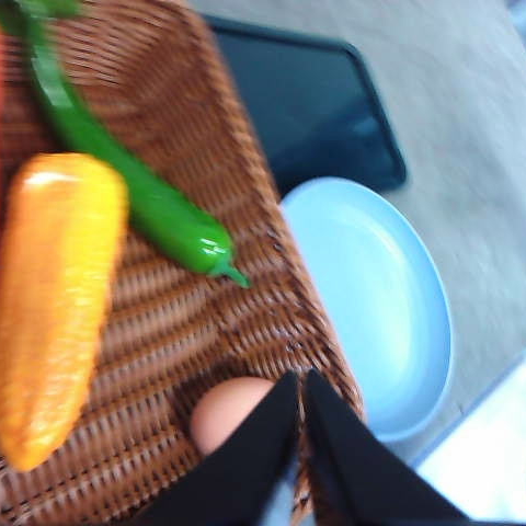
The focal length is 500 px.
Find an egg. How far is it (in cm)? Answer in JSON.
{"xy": [221, 410], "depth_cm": 24.9}
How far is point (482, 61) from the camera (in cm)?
77.3
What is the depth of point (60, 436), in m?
0.197
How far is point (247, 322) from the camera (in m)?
0.299
